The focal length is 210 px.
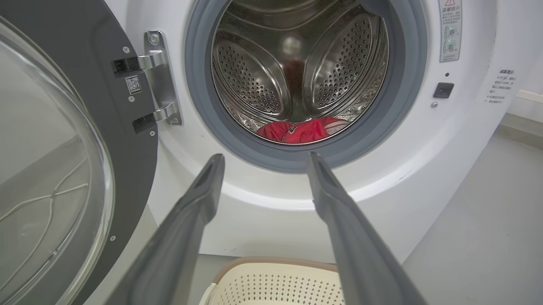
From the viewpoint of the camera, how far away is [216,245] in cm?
52.1

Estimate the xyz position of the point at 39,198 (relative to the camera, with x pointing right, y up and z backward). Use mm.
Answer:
(-245, -54, -212)

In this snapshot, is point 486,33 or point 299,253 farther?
point 299,253

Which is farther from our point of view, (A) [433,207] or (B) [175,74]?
(A) [433,207]

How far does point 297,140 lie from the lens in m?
0.490

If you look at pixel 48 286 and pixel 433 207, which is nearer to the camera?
pixel 48 286

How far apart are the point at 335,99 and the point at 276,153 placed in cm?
42.2

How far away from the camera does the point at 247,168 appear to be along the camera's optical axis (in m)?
0.405

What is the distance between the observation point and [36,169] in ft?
0.652

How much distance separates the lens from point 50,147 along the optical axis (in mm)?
199

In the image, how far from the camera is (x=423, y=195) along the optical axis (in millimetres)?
384

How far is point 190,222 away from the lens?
0.074 metres

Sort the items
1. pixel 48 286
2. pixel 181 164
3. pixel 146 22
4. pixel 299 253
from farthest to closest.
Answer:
1. pixel 299 253
2. pixel 181 164
3. pixel 146 22
4. pixel 48 286

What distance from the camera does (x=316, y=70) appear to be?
2.206ft

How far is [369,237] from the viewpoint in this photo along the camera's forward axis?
62 mm

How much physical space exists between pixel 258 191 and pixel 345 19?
0.548 meters

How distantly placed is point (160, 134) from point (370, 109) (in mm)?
368

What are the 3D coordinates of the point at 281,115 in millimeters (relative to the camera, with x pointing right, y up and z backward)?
(44, 113, -760)

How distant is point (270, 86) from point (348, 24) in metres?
0.294

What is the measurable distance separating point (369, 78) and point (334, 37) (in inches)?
6.81

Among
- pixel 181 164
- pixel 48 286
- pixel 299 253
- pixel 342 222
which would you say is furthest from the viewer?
pixel 299 253

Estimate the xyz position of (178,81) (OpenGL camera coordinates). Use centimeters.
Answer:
(-13.9, 10.2, -32.1)

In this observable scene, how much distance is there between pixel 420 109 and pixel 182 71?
1.199ft
